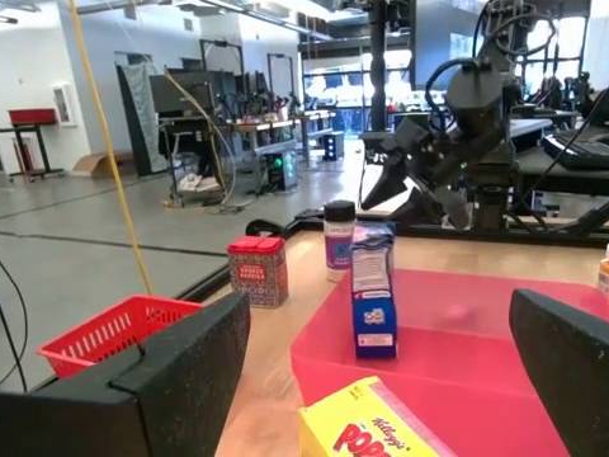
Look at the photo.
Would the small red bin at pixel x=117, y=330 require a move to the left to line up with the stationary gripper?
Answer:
no
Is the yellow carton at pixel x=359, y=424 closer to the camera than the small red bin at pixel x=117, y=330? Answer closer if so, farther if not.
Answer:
closer
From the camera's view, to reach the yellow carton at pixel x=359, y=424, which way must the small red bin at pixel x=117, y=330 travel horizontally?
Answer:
right
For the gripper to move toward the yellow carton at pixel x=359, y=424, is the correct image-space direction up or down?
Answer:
down
